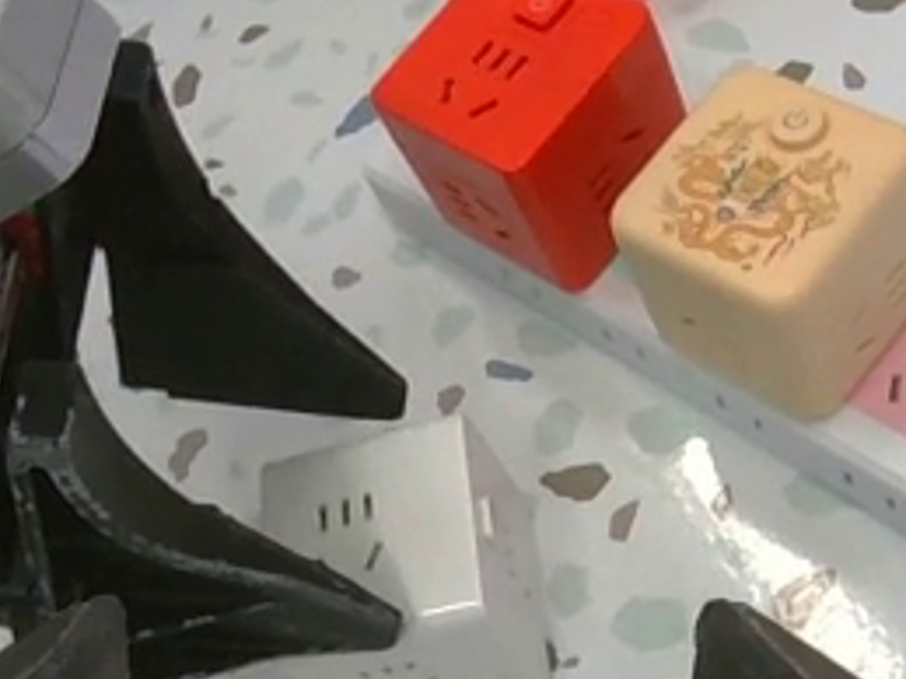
If the photo is cropped starting at the upper edge, would the beige cube at pixel (778, 229) be removed before the red cube socket?
No.

Which piece, left or right, would the beige cube at pixel (778, 229) land in if the picture were sliced top to bottom at a point between the red cube socket and the beige cube at pixel (778, 229)?
Right.

To stop the beige cube at pixel (778, 229) from being pushed sideways into the red cube socket, which side of the beige cube at pixel (778, 229) should a stopper go on, left or right, as the camera sees it?
Left.

Suppose the photo is turned upside down. Does the beige cube at pixel (778, 229) end up nearer the bottom than the red cube socket?
No.

